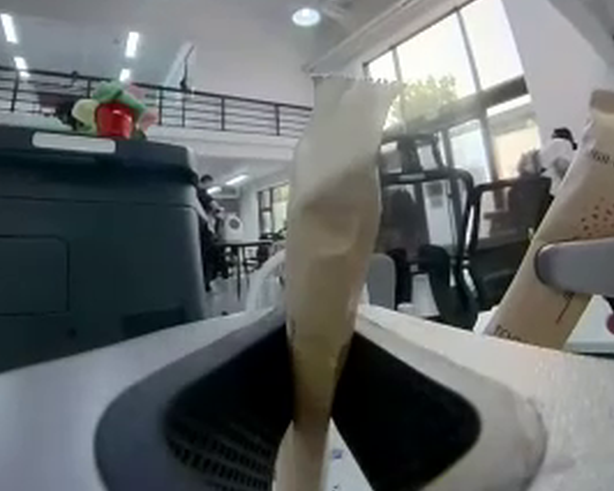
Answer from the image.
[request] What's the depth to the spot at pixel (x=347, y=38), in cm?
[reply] 576.3 centimetres.
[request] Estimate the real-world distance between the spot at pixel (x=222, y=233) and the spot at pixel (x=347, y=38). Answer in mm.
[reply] 4300 millimetres.
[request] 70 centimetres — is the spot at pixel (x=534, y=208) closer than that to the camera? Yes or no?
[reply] No.
